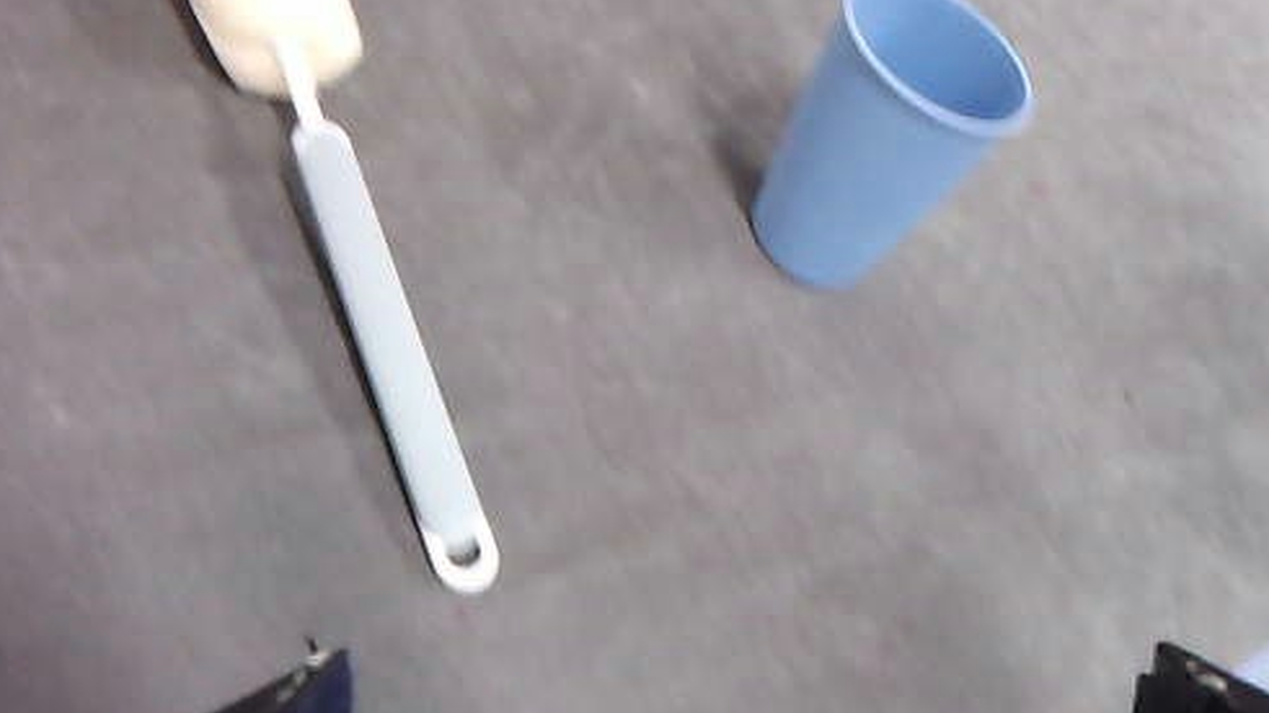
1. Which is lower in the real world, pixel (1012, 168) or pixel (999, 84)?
Pixel (1012, 168)
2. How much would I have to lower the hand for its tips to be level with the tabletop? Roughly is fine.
About 21 centimetres
